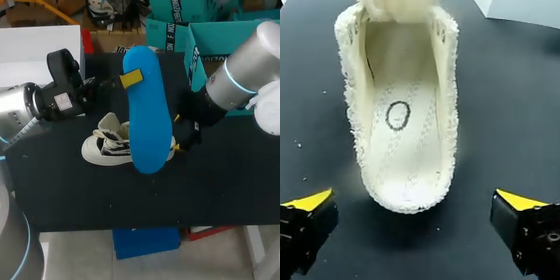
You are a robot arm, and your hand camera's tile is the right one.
depth of the shoe at pixel [401, 122]
=> 193 millimetres.
Depth of the point at [353, 239] from the viewer?
=> 161 millimetres.
Which is closer to the camera if you compare the point at [475, 0] and the point at [504, 148]?
=> The point at [504, 148].
camera to the point at [323, 138] distance pls
=> 191 millimetres.
Tell me how far into the scene the point at [388, 117] sits, measured from the camera.
=> 193 millimetres.
How far does the point at [379, 110] lie from the point of view of this shot?
=> 194 millimetres.
